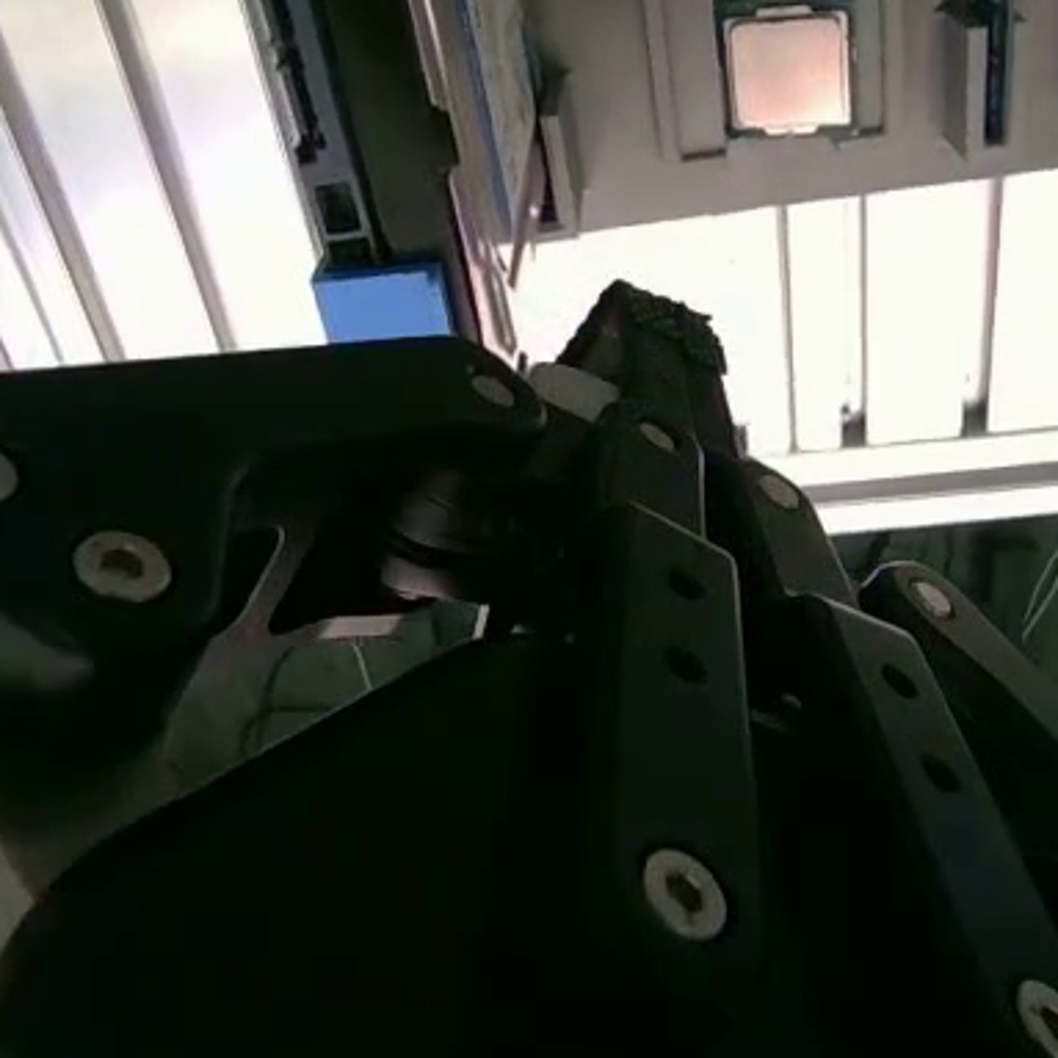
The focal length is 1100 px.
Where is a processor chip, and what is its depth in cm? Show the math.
Position in the image: (785, 51)
Edge pixels: (786, 6), (790, 133)
Apparent size = √((790 - 786)² + (133 - 6)²) = 127 px
Real size ≈ 3.3 cm
Distance = focal length · real size / apparent size = 1100 · 3.3 / 127 = 28.6 cm
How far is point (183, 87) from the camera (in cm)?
31.4
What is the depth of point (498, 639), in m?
0.088
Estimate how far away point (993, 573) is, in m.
1.444
